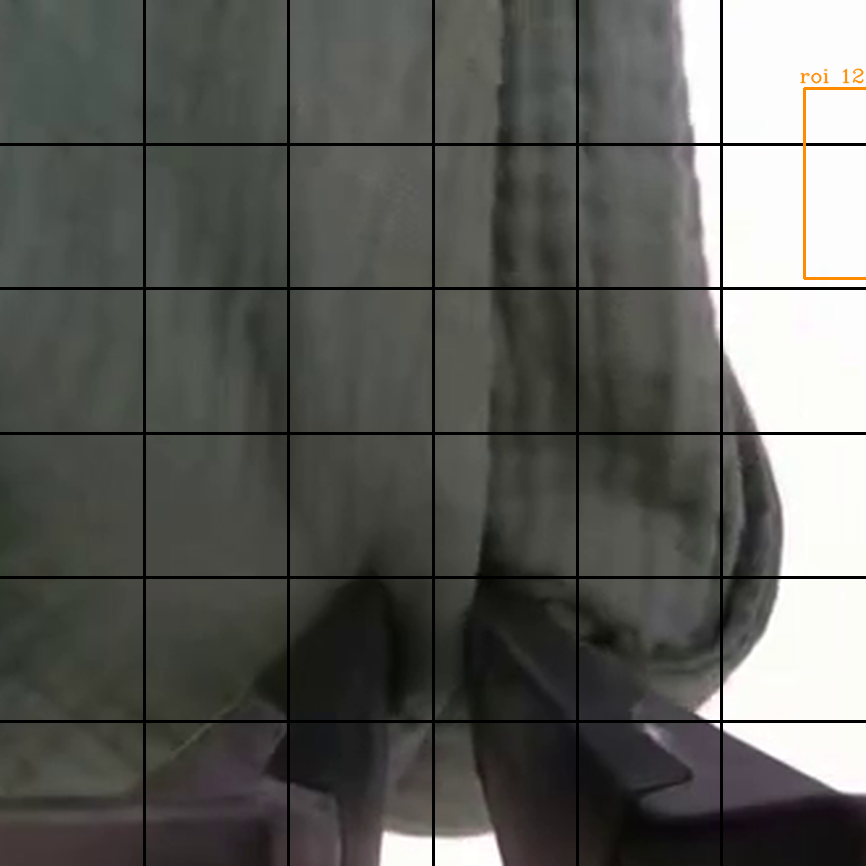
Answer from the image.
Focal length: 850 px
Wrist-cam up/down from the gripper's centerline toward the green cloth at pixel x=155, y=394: up
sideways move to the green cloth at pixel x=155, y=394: left: 3.4 cm
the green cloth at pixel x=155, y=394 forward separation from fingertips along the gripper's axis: 0.8 cm
